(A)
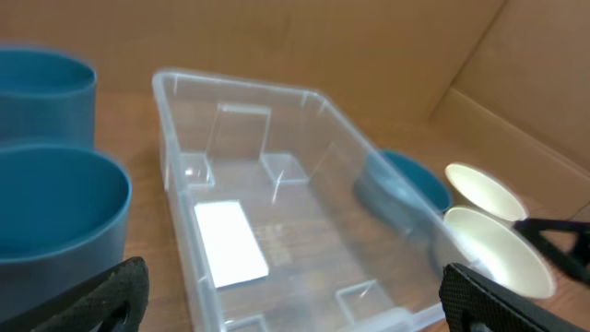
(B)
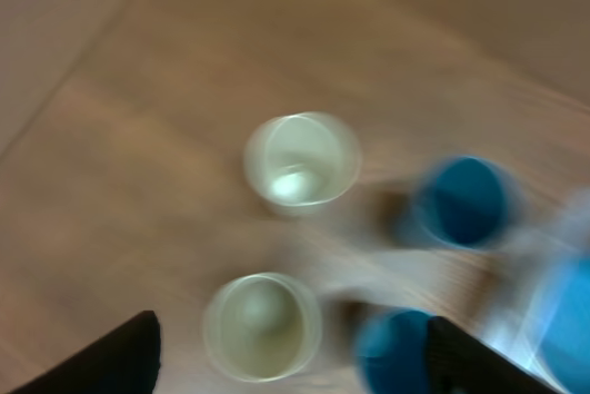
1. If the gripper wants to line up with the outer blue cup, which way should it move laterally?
right
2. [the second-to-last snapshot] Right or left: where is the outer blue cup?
left
